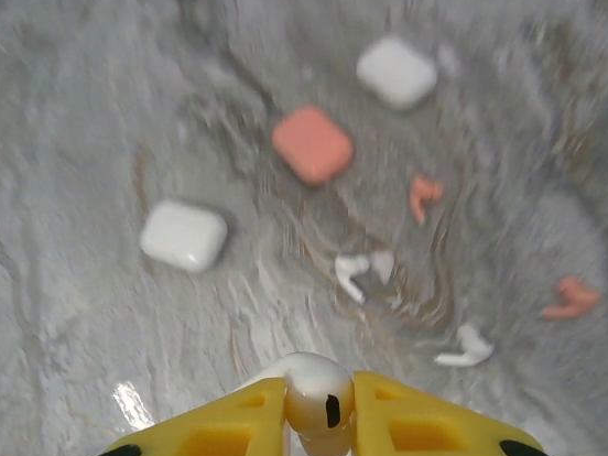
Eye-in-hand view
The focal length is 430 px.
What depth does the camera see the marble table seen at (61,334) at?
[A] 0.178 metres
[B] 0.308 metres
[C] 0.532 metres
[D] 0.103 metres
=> [B]
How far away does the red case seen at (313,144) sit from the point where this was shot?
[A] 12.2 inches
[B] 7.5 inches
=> [A]
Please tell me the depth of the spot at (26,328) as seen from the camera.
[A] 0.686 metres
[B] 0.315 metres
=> [B]
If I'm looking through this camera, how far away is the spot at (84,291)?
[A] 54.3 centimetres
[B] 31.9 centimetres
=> [B]
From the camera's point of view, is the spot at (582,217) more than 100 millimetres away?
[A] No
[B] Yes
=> [B]
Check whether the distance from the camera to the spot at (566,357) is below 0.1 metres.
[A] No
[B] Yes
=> [A]
